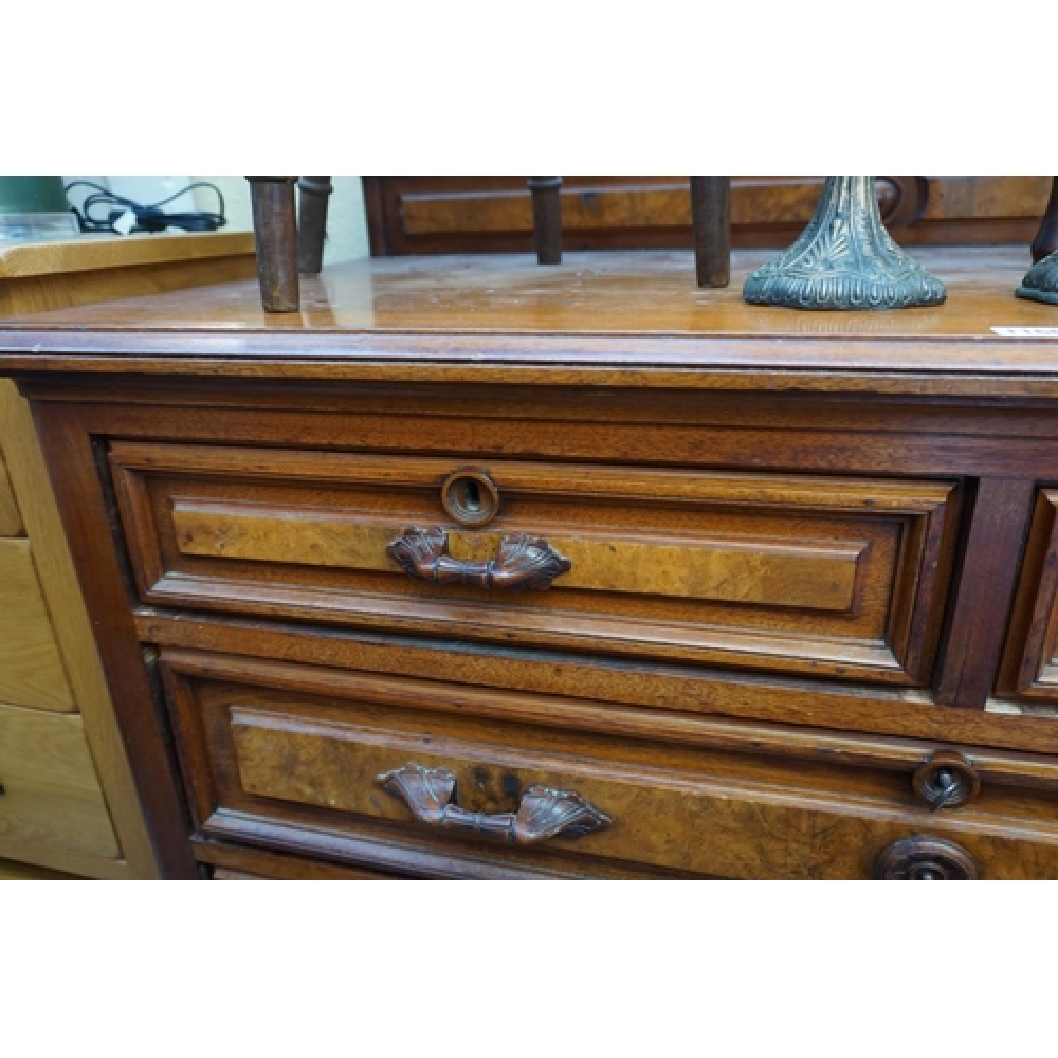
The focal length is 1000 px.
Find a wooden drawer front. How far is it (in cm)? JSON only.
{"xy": [589, 519], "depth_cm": 59.6}
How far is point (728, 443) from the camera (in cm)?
55.3
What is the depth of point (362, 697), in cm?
67.6
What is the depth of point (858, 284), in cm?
59.7
